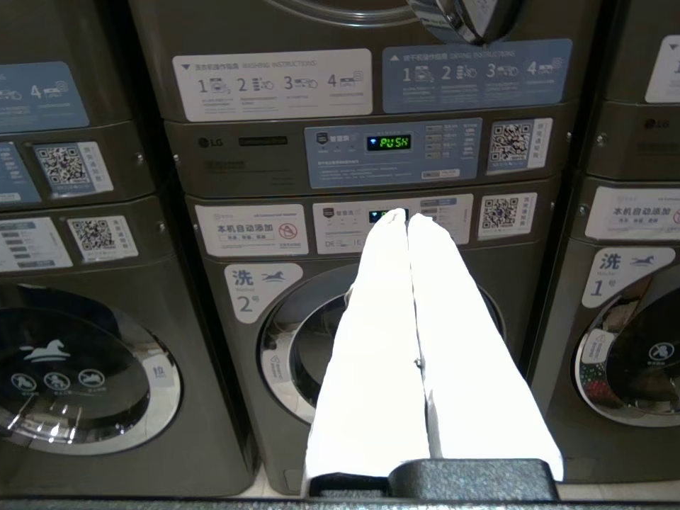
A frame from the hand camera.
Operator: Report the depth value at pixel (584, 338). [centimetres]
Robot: Estimated at 99.1 centimetres.
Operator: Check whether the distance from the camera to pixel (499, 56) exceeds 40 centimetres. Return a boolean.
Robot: true
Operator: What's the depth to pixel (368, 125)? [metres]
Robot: It's about 0.725 metres away.
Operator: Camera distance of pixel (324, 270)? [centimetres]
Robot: 89.2 centimetres from the camera.
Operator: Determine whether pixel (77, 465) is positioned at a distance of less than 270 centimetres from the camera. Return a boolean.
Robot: true
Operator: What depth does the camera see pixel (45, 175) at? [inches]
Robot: Depth: 30.7 inches.
